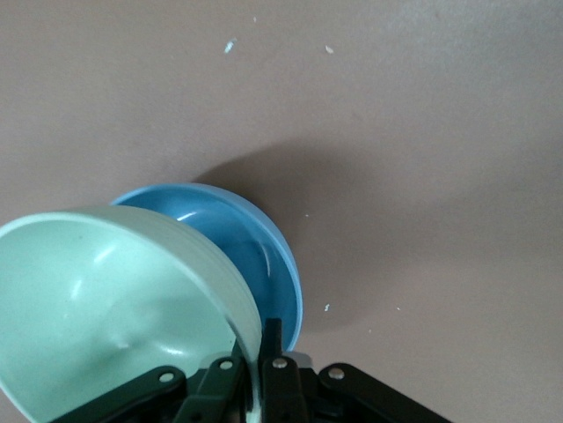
- depth of point (5, 249)
Answer in centimetres. Just the number.
= 13.8
- Point to the tape, then give the depth in centimetres.
= no tape visible
